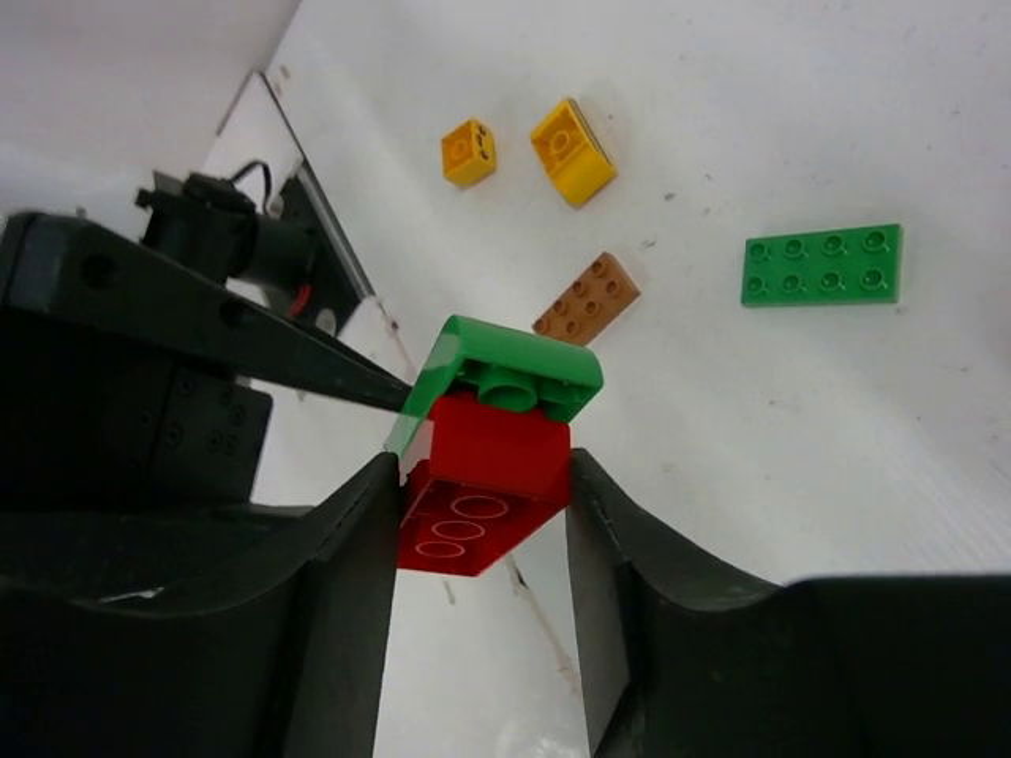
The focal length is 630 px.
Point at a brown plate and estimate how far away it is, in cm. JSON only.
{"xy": [585, 299], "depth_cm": 35.2}
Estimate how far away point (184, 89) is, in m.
0.69
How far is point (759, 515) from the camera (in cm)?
28.3
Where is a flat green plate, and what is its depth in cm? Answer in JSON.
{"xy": [822, 266], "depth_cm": 26.9}
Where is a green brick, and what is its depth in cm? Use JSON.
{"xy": [514, 368], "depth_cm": 12.9}
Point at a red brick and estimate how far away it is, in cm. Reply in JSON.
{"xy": [482, 476], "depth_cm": 13.1}
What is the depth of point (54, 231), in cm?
13.1
